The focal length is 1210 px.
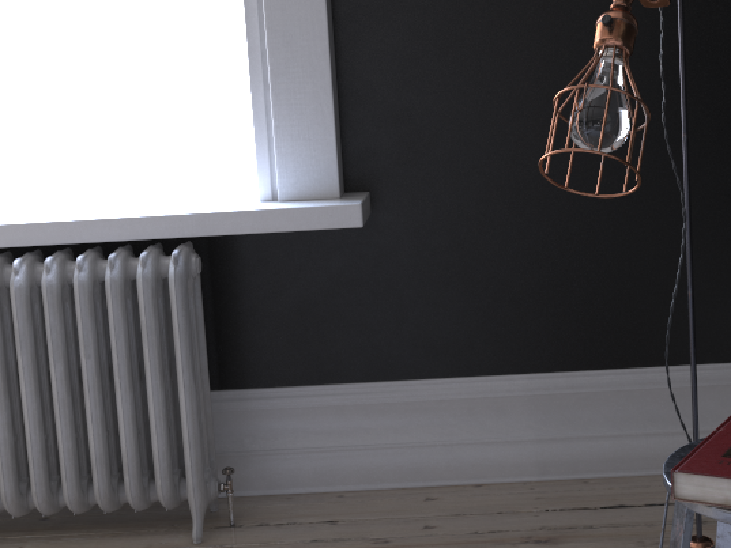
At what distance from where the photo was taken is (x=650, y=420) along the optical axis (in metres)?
3.65

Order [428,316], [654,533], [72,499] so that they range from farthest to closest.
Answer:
[428,316], [72,499], [654,533]

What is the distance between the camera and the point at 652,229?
11.7 ft

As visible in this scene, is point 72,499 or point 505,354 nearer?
point 72,499

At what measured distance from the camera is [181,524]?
3578 millimetres

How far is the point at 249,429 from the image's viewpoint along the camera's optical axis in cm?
374

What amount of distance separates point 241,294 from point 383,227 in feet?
1.56

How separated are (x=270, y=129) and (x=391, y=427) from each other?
3.21ft

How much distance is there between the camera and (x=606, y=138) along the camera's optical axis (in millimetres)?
2034

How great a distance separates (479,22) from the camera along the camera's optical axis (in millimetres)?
3497

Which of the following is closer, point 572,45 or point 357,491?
point 572,45

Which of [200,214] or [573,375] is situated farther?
[573,375]

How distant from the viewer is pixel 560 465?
144 inches

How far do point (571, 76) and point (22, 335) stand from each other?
5.62 ft

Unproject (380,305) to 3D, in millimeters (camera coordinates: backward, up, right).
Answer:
(-3668, -94, 47)

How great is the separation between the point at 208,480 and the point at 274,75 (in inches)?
45.9

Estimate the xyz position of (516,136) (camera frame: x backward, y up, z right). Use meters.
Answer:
(-3.55, 0.41, 0.45)

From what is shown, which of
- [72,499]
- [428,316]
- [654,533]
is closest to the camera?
[654,533]

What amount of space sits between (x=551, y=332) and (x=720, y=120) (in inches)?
31.8

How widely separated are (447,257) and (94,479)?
1.19m

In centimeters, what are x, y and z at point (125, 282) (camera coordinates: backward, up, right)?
(-339, -2, -66)

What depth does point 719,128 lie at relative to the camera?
350cm

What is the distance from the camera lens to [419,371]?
12.1 feet
